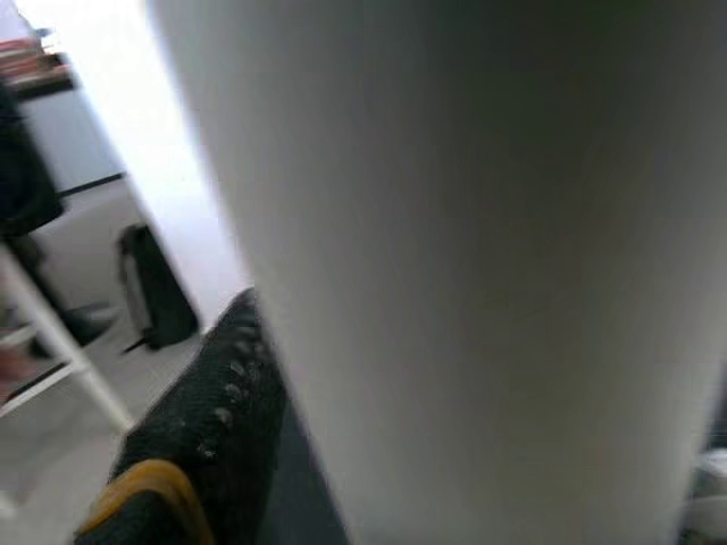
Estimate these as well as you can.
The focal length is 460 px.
<question>Is the spot at pixel 319,144 nearer to the camera than the spot at pixel 175,395, or the other way round?</question>
<answer>The spot at pixel 319,144 is in front.</answer>
<question>Tell me whether the spot at pixel 231,316 is closer to the camera than the leg at 477,261.</question>
<answer>No.</answer>
<question>Check whether the distance from the camera to the spot at pixel 217,454 is below 0.02 m.</question>
<answer>No.</answer>
<question>Between the leg at 477,261 and the spot at pixel 319,144, what's the distance, in metres?</question>
<answer>Just about 0.020 m.</answer>
<question>i need the depth for the spot at pixel 124,455
(in metres)</question>
<answer>Estimated at 0.061 m.</answer>
<question>In this image, is the spot at pixel 207,397 over 0.03 m away from the camera?</question>
<answer>Yes.</answer>
<question>I'd like the distance from the camera to the spot at pixel 587,17. (in metres)</question>
<answer>I'd say 0.040 m.</answer>
<question>What's the as-the-crow-flies distance from the spot at pixel 124,455 to the spot at pixel 207,397, in metres?</question>
<answer>I get 0.013 m.</answer>
